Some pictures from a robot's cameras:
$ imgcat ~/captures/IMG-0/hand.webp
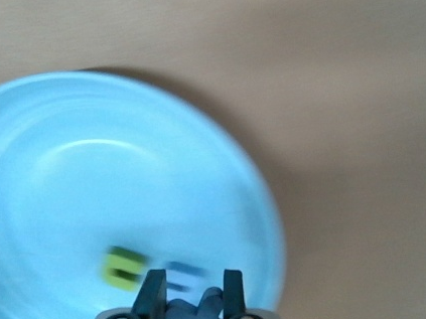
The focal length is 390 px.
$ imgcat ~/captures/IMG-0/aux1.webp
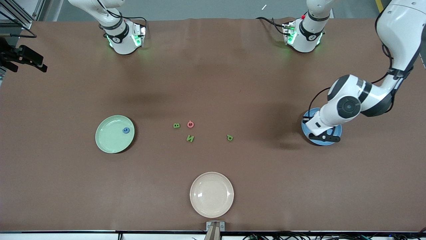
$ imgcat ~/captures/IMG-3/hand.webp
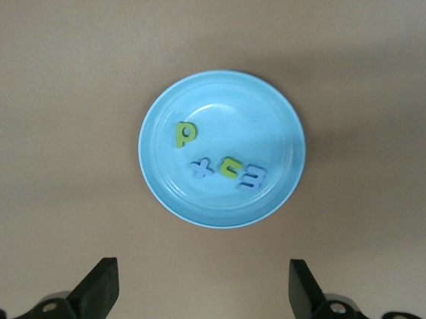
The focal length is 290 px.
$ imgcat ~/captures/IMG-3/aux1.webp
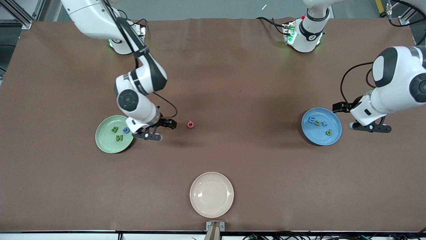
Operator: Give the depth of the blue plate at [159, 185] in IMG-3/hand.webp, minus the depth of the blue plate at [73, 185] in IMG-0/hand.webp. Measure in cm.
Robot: 15.4 centimetres.
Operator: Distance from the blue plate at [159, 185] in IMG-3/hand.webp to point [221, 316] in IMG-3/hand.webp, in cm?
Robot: 25.4 centimetres.
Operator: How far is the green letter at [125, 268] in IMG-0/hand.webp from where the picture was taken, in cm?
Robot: 22.6 centimetres.
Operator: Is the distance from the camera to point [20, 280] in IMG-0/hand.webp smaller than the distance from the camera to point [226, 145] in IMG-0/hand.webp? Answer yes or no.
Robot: No.
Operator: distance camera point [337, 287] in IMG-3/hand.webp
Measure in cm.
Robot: 43.4 centimetres.
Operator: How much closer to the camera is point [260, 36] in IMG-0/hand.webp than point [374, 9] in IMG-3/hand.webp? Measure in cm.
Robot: 12.0 centimetres.
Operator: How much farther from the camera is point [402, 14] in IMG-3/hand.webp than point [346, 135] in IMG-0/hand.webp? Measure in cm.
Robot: 10.9 centimetres.
